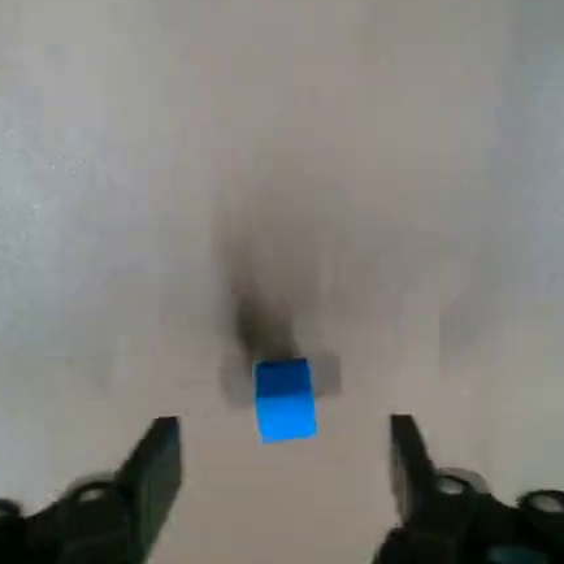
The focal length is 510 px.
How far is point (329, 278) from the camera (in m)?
0.176
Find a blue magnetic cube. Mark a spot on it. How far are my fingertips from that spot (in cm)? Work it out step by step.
Where the fingertips would meet: at (288, 430), depth ≈ 15.6 cm
Blue magnetic cube: at (283, 400), depth ≈ 16.4 cm
Forward = object depth - fingertip depth = 16.4 - 15.6 = 0.8 cm
Right of the fingertips ≈ -0.2 cm
Down from the fingertips ≈ -0.7 cm
Straight-line distance = √(forward² + right² + down²) = √(0.8² + (-0.2)² + (-0.7)²) = 1.1 cm
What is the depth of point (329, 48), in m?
0.148
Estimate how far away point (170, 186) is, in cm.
15.9
